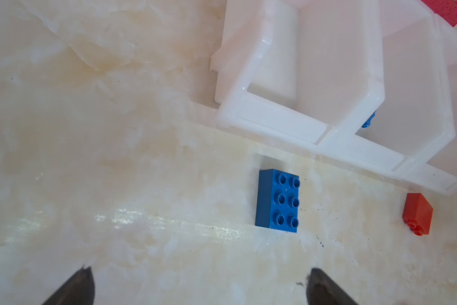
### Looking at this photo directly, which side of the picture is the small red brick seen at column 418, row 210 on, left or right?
Right.

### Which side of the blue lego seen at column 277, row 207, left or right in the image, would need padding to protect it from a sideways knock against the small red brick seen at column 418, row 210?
Right.

